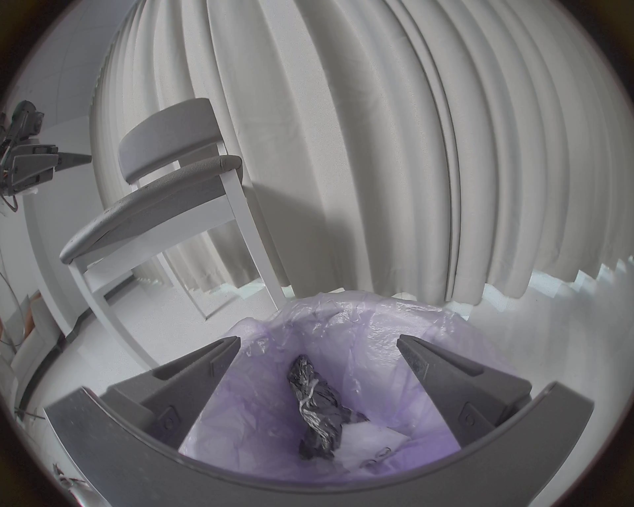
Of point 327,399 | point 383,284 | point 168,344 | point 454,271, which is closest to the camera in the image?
point 327,399

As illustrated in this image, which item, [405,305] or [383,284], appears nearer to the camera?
[405,305]

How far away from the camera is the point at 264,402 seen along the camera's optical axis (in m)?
0.149

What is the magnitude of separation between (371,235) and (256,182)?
0.299m

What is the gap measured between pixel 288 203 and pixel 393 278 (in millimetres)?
333

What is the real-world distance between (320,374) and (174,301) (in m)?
1.069

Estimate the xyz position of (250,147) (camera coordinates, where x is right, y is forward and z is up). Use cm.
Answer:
(-15.7, 35.2, 25.3)

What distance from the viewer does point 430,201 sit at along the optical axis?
10.28 inches

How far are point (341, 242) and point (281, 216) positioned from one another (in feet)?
0.549

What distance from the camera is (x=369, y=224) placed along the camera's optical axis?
1.128 ft

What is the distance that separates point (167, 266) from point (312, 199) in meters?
0.551

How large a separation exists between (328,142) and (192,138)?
1.587 ft

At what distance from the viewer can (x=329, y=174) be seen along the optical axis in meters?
0.353

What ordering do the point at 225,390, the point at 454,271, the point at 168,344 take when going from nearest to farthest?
the point at 225,390, the point at 454,271, the point at 168,344

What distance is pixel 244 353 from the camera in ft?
0.516

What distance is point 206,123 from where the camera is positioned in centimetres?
42.1

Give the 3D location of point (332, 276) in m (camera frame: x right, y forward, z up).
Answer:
(0.049, 0.537, -0.071)

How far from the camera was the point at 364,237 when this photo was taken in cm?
34.7

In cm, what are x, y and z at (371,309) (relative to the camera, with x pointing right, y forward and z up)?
(5.1, 15.1, -5.1)

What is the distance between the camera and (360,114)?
27.2 cm

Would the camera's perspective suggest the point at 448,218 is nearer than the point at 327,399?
No

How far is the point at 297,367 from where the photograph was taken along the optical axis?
176mm

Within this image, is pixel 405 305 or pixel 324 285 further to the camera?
pixel 324 285
